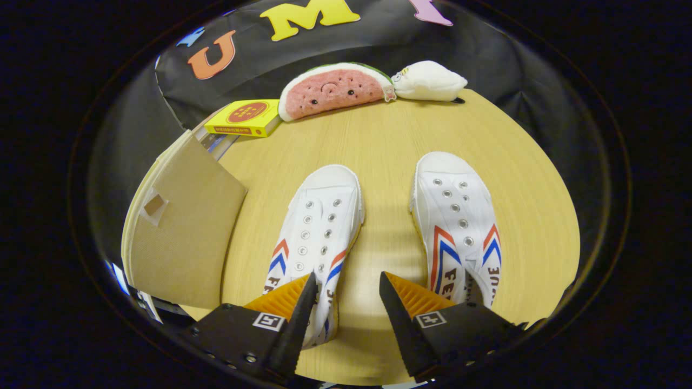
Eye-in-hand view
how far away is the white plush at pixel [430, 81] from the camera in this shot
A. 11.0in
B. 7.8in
A
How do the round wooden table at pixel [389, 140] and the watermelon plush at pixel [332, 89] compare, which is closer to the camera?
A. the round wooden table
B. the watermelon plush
A
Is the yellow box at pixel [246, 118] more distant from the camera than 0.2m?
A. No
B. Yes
B
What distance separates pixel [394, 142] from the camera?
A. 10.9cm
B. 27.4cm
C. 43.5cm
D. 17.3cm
B
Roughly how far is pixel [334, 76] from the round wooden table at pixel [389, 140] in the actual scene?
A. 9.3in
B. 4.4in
A
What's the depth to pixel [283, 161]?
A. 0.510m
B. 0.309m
B
